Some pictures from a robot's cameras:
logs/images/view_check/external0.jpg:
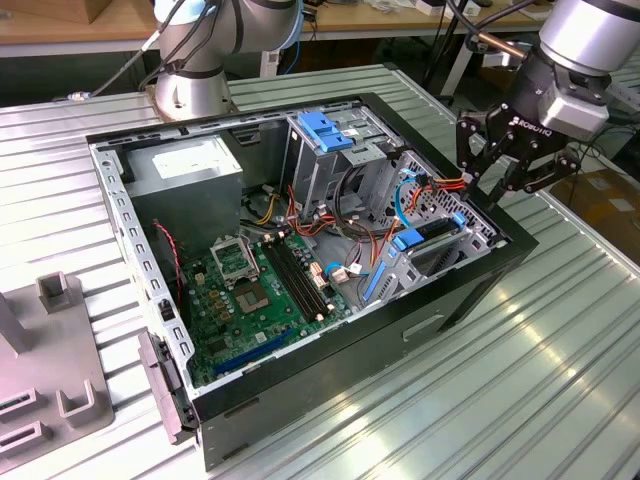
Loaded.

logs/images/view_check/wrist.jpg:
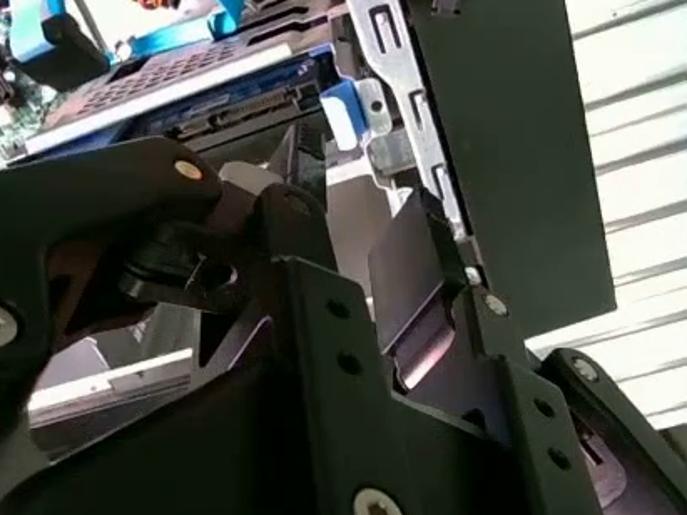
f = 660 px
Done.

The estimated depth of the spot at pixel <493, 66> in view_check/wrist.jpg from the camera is 16.5 centimeters.
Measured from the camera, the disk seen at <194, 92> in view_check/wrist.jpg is 19.3 centimeters away.
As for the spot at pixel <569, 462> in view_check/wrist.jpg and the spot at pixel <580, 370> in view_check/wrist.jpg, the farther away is the spot at pixel <580, 370> in view_check/wrist.jpg.
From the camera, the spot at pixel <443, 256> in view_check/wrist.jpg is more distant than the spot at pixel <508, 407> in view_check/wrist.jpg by 4.1 centimeters.
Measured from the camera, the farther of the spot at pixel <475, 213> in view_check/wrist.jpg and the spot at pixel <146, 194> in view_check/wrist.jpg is the spot at pixel <475, 213> in view_check/wrist.jpg.
